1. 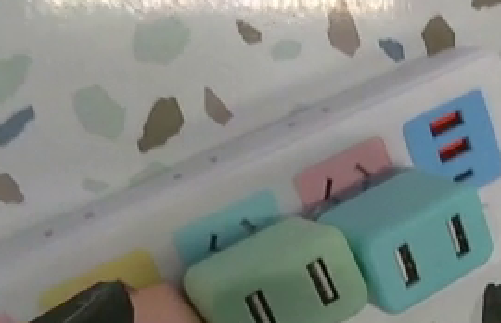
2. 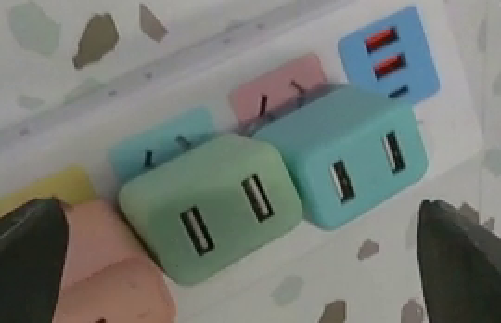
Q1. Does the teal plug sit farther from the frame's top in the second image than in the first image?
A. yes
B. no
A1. B.

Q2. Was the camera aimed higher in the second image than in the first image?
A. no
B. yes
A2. A.

